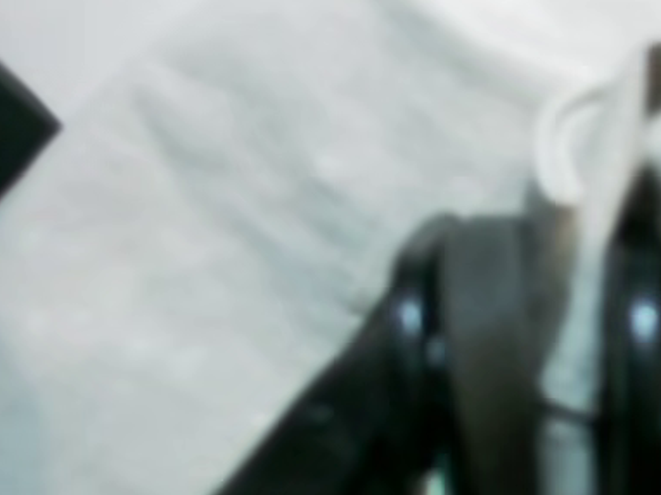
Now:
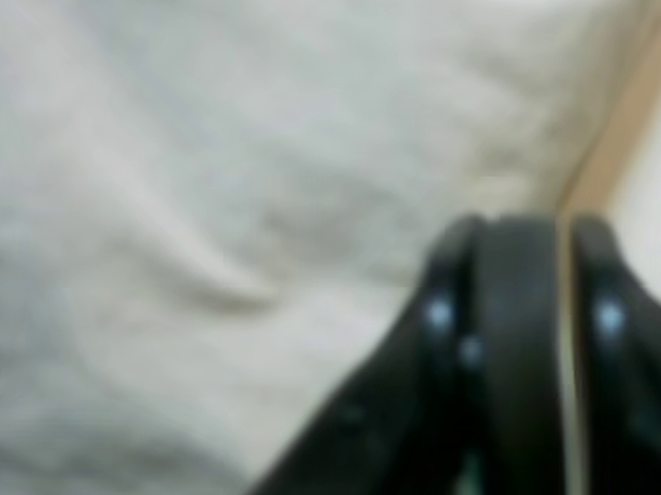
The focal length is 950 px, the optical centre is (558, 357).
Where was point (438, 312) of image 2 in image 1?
on the gripper
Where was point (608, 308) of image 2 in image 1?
on the gripper
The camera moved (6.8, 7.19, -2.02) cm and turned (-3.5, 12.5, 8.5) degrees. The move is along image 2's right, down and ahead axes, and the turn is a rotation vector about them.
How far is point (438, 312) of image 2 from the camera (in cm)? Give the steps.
Same point in image 1: it moves with the camera, so can't triangulate
Depth ≈ 9.9 cm
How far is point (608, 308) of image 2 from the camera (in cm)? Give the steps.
Same point in image 1: it moves with the camera, so can't triangulate
Depth ≈ 10.0 cm
